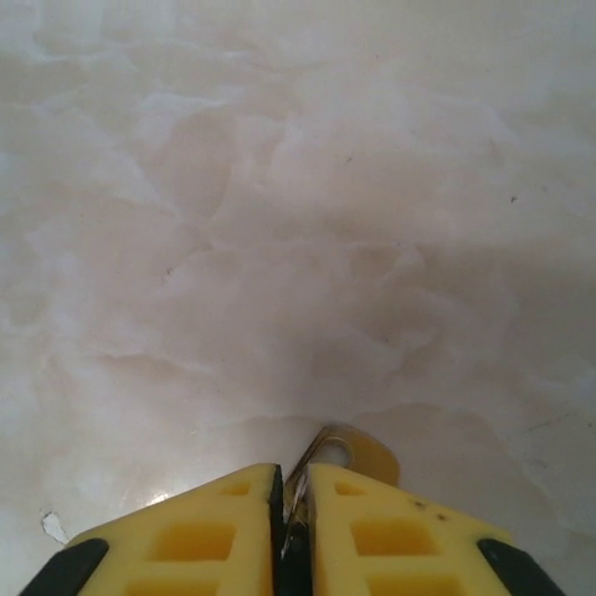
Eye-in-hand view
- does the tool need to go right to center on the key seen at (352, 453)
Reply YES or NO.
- YES
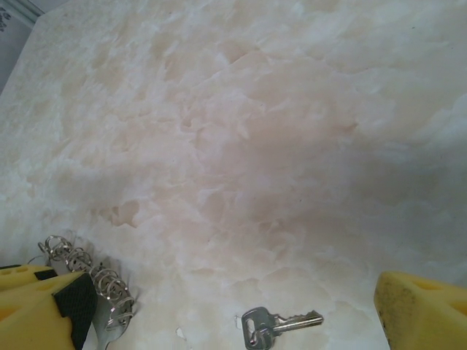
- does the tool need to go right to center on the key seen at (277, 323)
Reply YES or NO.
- YES
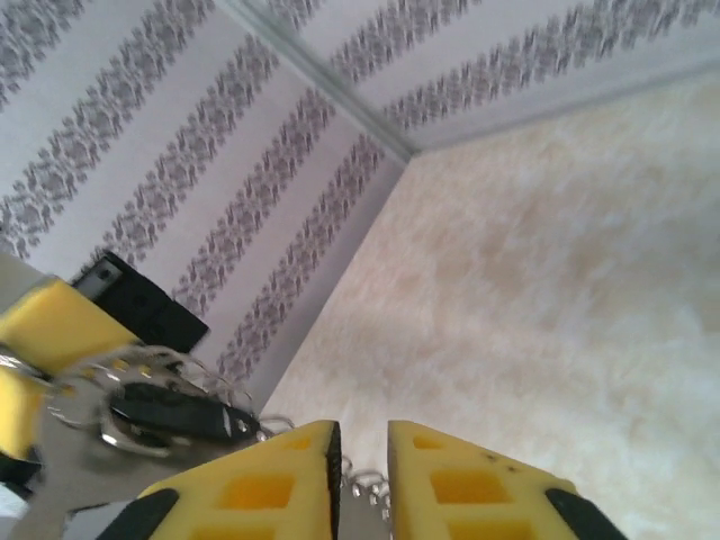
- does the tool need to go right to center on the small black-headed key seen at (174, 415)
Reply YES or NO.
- NO
